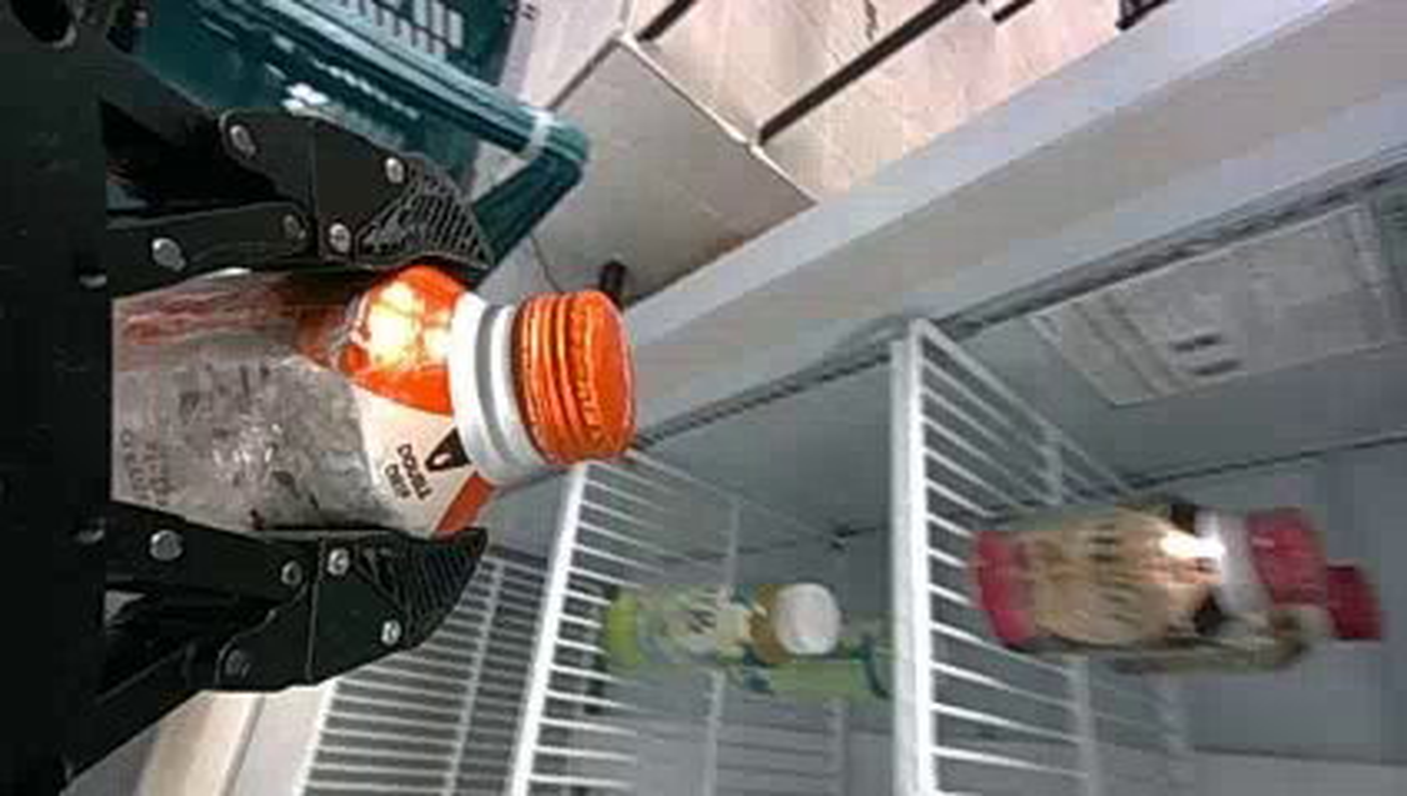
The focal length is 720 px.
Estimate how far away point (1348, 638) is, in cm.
35.9
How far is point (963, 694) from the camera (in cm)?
58.6
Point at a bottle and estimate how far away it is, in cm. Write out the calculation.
Location: (705, 628)
Edge pixels: (721, 587), (725, 666)
Apparent size = √((725 − 721)² + (666 − 587)²) = 79 px
True size ≈ 4.7 cm
Depth = focal length × true size / apparent size = 720 × 4.7 / 79 = 42.8 cm
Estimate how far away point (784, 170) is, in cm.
134.9
